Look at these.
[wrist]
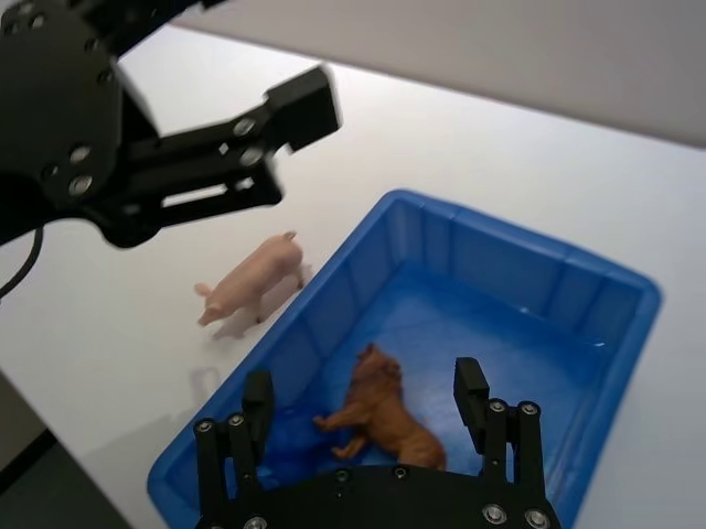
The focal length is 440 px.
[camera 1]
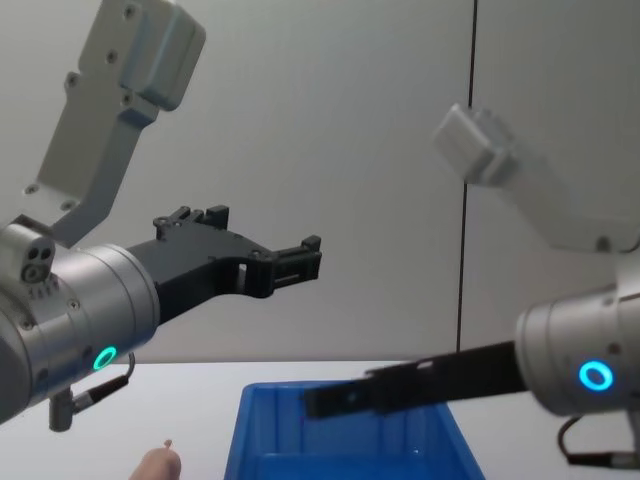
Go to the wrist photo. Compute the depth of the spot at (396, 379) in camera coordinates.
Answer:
287 mm
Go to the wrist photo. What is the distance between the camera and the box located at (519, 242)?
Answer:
273 mm
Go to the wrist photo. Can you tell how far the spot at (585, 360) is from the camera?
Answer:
288 mm
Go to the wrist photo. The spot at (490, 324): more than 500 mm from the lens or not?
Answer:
no
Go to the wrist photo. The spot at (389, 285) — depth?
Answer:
350 mm
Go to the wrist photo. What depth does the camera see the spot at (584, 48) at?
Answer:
395 mm
